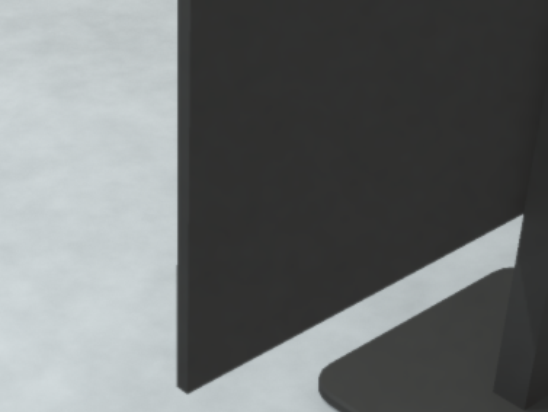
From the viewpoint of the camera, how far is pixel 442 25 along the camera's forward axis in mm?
681

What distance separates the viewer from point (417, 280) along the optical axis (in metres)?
1.01

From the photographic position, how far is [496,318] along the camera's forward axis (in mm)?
953

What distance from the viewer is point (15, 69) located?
129.0 centimetres

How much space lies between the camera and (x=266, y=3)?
58.5 centimetres

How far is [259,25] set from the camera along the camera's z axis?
0.59m

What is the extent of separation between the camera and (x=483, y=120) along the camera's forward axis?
0.74 metres

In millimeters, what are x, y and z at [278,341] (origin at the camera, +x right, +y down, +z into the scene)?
(2, 69, 693)

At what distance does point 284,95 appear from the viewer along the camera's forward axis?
61.7cm

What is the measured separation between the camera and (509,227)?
1075 millimetres
